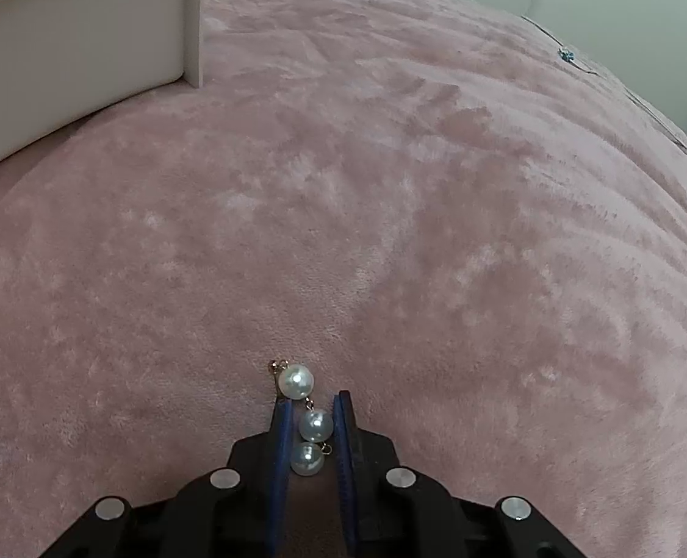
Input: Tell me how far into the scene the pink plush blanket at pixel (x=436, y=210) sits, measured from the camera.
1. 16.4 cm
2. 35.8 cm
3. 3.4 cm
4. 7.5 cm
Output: 1
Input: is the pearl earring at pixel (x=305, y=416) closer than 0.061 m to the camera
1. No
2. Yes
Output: 1
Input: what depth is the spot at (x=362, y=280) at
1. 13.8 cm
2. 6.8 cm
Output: 1
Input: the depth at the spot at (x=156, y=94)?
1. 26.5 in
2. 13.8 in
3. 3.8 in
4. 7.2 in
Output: 4
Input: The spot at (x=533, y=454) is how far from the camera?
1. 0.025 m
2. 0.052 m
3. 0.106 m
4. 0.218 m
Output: 3
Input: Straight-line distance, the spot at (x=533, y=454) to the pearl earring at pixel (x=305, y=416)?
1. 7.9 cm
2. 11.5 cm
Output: 1
